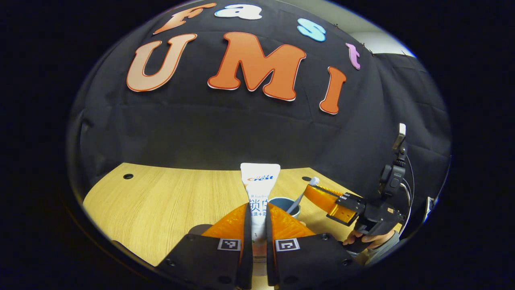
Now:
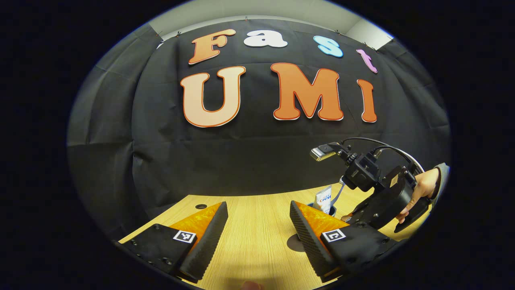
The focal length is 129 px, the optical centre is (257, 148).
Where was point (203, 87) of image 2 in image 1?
[150, 53]
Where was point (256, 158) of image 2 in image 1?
[181, 128]
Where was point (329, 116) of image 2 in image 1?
[276, 94]
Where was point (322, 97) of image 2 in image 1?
[274, 71]
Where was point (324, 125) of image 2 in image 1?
[270, 104]
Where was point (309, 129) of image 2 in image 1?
[249, 104]
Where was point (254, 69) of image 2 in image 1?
[206, 37]
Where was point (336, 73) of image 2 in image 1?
[304, 53]
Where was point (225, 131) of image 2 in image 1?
[156, 96]
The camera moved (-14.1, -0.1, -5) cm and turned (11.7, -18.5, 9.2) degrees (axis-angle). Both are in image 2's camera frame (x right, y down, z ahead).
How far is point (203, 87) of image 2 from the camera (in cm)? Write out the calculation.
In image 1: (150, 53)
Lens distortion: too large to triangulate
Estimated depth: about 48.7 cm
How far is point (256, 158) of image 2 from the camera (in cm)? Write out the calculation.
In image 1: (181, 128)
Lens distortion: too large to triangulate
Estimated depth: about 56.3 cm
